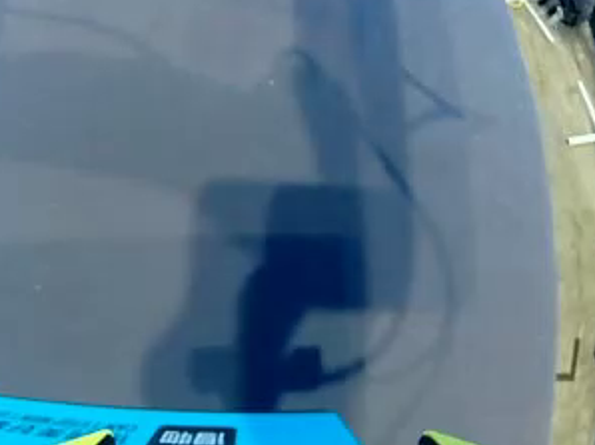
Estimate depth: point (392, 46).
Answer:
About 39.4 cm.
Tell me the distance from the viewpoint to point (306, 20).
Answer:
About 38.9 cm.
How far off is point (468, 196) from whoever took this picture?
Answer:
About 37.2 cm.
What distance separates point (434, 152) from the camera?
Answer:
About 37.6 cm.
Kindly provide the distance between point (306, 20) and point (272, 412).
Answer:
About 36.4 cm.
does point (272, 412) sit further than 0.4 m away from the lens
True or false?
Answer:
False.
